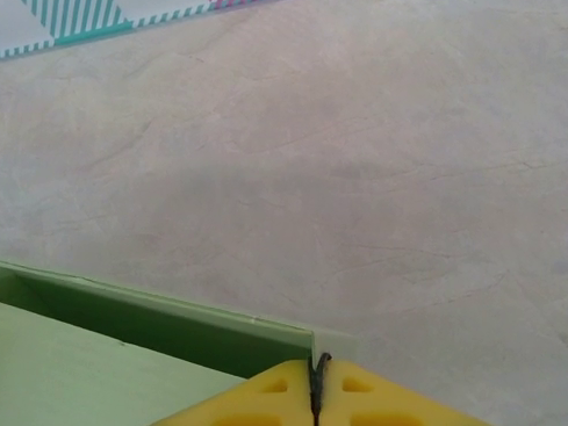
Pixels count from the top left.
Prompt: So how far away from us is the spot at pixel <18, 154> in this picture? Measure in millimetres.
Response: Depth: 375 mm.

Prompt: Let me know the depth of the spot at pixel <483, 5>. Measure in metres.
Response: Estimated at 0.307 m.

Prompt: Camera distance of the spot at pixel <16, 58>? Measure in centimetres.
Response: 45.9 cm.

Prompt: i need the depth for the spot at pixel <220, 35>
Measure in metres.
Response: I'd say 0.378 m.

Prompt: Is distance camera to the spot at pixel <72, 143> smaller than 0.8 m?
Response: Yes.

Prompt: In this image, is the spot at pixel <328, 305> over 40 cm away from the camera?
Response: No.

